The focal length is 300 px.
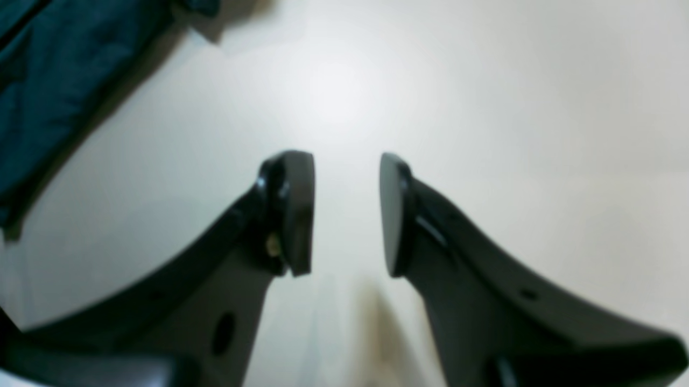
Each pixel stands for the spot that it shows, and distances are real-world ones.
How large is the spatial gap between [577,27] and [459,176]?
0.400ft

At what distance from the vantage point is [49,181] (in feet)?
0.768

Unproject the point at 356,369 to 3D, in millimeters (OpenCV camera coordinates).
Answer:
(7, 108, 180)

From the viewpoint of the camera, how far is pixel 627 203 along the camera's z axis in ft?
0.562

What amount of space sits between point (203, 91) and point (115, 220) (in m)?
0.116

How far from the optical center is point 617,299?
0.167 meters

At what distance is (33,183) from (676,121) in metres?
0.459

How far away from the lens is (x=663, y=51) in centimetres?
17.7

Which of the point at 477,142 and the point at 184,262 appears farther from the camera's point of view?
the point at 477,142

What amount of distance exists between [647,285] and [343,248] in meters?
0.176

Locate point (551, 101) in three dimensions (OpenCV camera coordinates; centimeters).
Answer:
(12.9, -5.8, 18.4)

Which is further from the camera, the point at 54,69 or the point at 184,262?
the point at 54,69

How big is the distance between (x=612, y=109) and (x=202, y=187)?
271 millimetres

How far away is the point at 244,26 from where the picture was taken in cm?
22.4

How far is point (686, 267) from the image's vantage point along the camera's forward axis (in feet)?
0.533

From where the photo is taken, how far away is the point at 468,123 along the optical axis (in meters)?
0.191

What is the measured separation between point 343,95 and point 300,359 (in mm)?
178

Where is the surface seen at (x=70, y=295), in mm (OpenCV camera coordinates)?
(-204, 76, 217)

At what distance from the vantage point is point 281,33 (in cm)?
21.9

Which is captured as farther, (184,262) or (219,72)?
(219,72)

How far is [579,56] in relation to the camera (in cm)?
18.4
